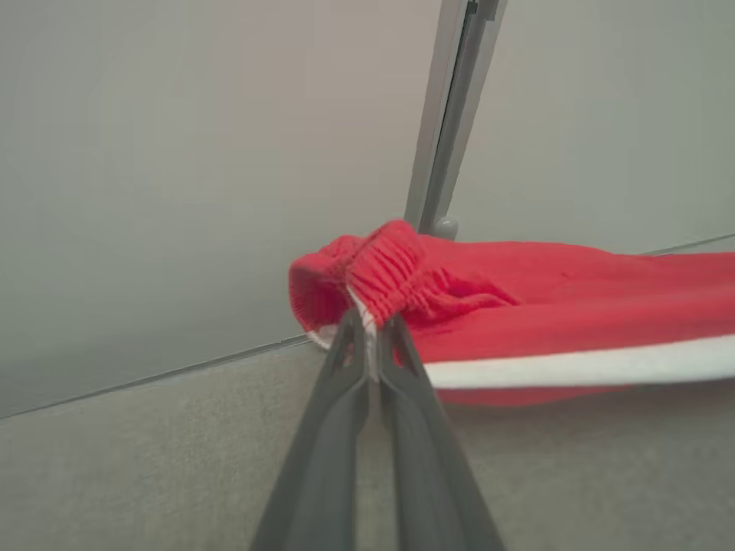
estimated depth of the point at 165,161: 0.31 m.
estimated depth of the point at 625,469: 0.16 m.
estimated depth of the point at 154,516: 0.13 m.
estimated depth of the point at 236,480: 0.14 m.
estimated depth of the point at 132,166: 0.31 m.
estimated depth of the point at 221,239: 0.38 m.
